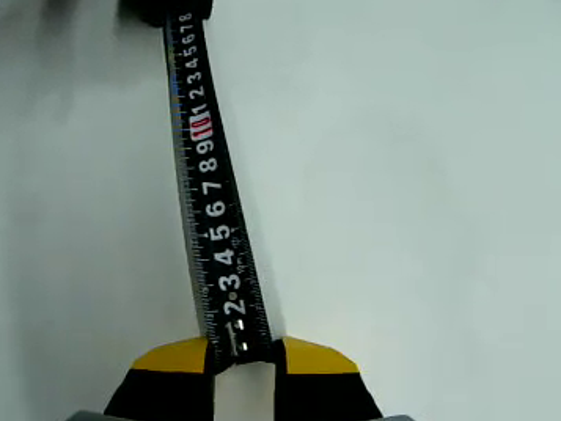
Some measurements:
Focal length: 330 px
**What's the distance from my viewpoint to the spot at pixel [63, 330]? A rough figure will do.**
12 cm

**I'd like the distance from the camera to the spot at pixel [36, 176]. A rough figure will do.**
14 cm

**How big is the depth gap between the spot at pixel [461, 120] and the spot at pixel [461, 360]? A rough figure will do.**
3 cm

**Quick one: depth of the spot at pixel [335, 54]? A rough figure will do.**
17 cm

